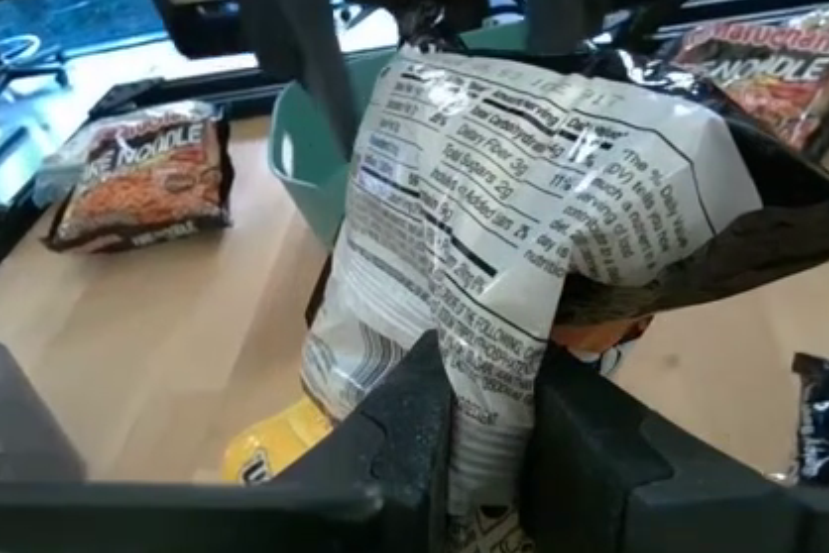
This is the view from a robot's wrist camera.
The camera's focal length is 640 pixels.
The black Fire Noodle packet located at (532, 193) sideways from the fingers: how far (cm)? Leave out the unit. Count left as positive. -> -0.9
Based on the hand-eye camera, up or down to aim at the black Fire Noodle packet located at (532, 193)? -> up
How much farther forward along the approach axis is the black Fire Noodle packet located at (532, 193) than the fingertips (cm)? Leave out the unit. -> 0.7
